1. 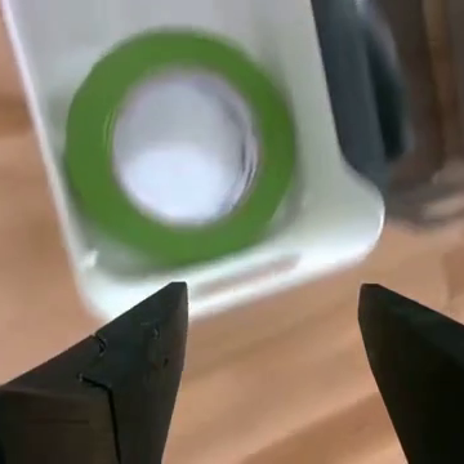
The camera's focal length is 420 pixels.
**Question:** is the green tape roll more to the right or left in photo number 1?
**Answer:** Left.

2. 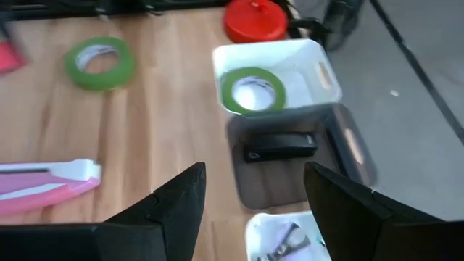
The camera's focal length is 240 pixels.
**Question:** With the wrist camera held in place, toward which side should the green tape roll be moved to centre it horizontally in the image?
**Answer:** Right.

